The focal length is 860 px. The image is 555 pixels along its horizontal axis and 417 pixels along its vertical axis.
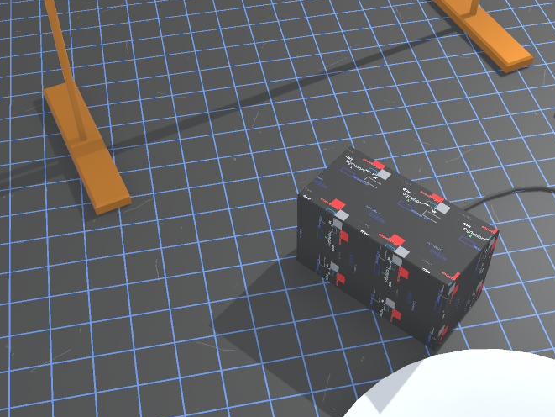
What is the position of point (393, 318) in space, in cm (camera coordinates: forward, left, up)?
(62.8, -8.4, -8.0)

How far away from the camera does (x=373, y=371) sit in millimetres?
609

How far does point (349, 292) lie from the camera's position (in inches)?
25.47

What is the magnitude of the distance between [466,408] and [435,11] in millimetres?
450

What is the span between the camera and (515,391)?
0.585 m

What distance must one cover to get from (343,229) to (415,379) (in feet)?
0.370

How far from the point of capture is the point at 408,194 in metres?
0.611

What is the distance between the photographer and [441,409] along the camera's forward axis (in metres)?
0.578

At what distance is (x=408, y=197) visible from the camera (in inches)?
24.00

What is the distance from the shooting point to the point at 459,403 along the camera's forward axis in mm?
581

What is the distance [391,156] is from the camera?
745 mm

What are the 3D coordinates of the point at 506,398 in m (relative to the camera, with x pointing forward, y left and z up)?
(0.583, -0.155, -0.128)

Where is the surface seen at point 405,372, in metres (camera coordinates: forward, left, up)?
(0.588, -0.088, -0.112)

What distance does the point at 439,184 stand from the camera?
0.724 metres
